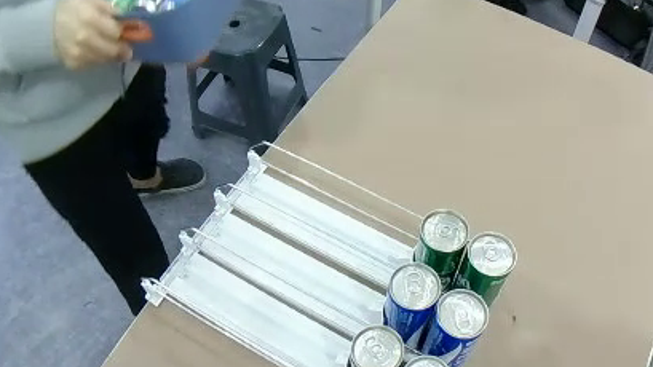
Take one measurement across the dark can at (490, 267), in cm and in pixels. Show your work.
Real size ≈ 4.8 cm
Edge pixels: (466, 254), (507, 276)
Size in pixels = √((507 - 466)² + (276 - 254)²) = 47 px
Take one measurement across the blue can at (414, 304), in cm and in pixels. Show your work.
Real size ≈ 4.6 cm
Edge pixels: (388, 295), (433, 311)
Size in pixels = √((433 - 388)² + (311 - 295)²) = 48 px
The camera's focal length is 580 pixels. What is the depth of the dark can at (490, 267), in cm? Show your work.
Depth = focal length × real size / size in pixels = 580 × 4.8 / 47 = 59.2 cm
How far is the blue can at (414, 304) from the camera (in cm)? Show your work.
Depth = focal length × real size / size in pixels = 580 × 4.6 / 48 = 55.6 cm
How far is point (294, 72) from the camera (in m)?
1.95
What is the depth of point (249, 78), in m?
1.64
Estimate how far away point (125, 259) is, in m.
1.15
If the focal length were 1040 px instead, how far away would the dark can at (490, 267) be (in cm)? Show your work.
Depth = focal length × real size / size in pixels = 1040 × 4.8 / 47 = 106.2 cm
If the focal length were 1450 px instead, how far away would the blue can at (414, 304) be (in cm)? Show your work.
Depth = focal length × real size / size in pixels = 1450 × 4.6 / 48 = 139.0 cm
